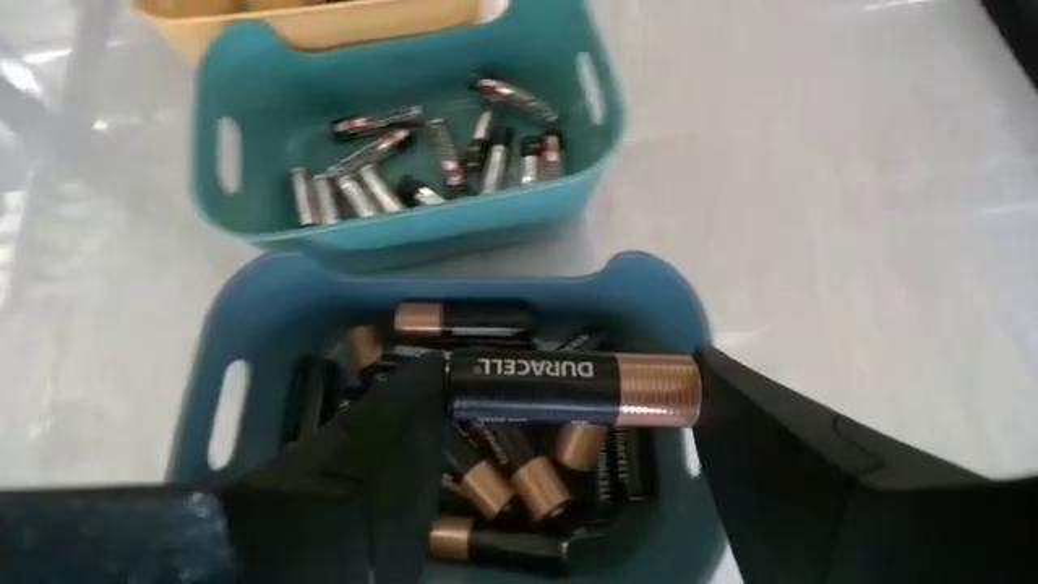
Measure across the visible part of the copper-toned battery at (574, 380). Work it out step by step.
True size ≈ 1.3 cm
Edges: (573, 422), (576, 352)
Apparent size = √((576 - 573)² + (422 - 352)²) = 70 px
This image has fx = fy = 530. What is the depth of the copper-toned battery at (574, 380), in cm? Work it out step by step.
Distance = focal length × true size / apparent size = 530 × 1.3 / 70 = 9.8 cm
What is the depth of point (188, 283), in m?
0.241
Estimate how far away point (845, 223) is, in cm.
24.2
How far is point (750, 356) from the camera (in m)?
0.219
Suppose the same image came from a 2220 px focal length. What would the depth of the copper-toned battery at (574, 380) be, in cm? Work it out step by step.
Distance = focal length × true size / apparent size = 2220 × 1.3 / 70 = 41.2 cm
